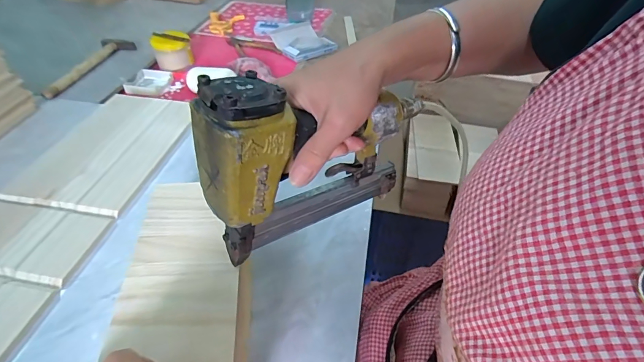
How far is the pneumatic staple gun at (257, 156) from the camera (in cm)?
32.1
